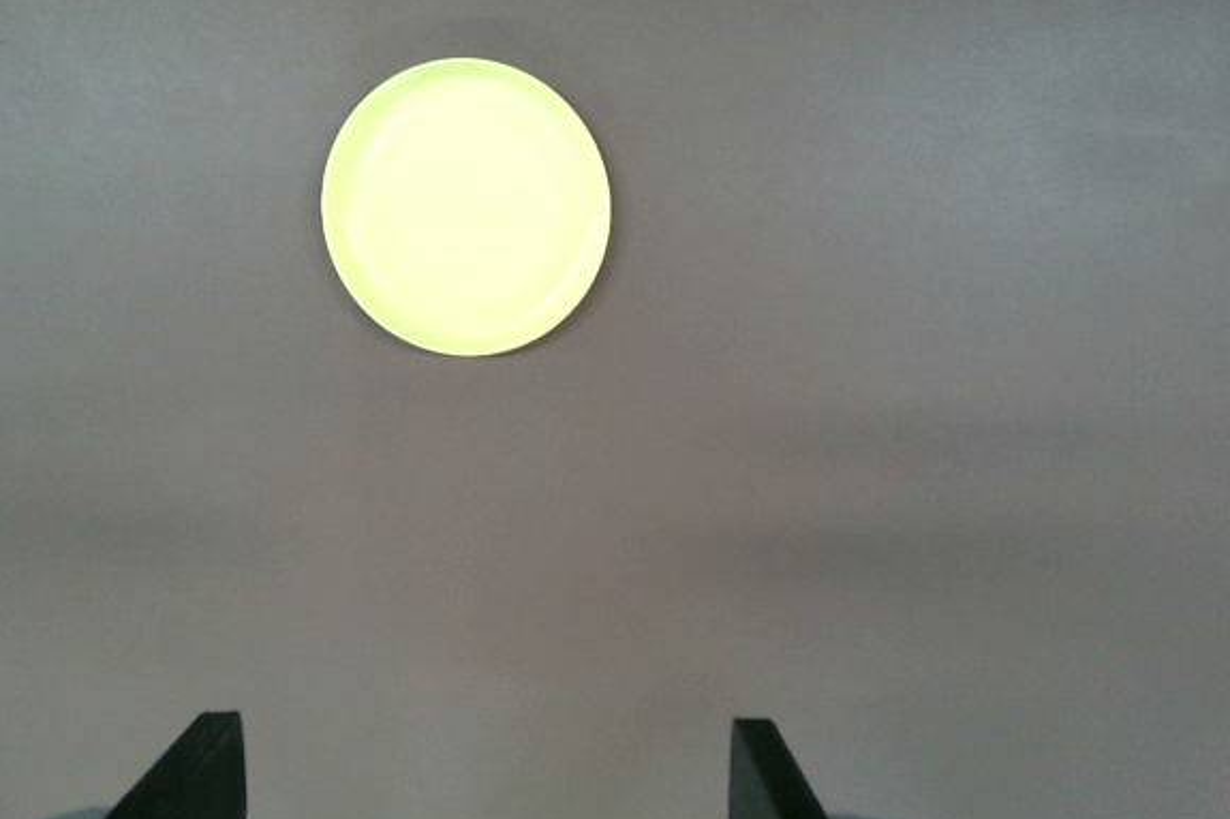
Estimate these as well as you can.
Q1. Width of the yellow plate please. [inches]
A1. About 7.4 inches across.

